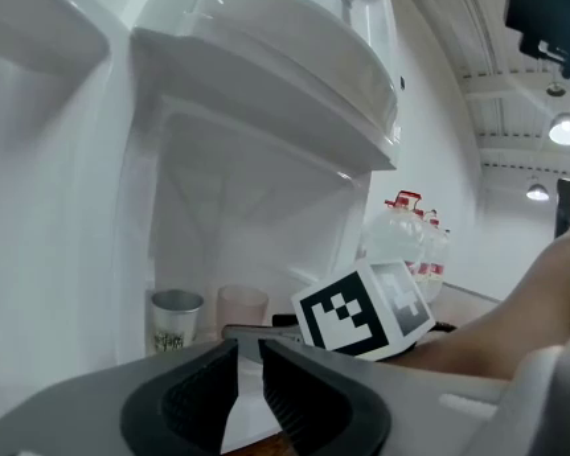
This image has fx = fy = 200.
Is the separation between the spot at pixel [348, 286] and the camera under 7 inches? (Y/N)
Y.
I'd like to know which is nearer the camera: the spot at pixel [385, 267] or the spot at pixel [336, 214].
spot at pixel [385, 267]
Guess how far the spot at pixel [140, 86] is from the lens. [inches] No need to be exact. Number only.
4
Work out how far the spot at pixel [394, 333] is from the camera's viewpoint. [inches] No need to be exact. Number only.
4
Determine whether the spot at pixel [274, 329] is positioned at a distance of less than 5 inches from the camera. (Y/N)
N.
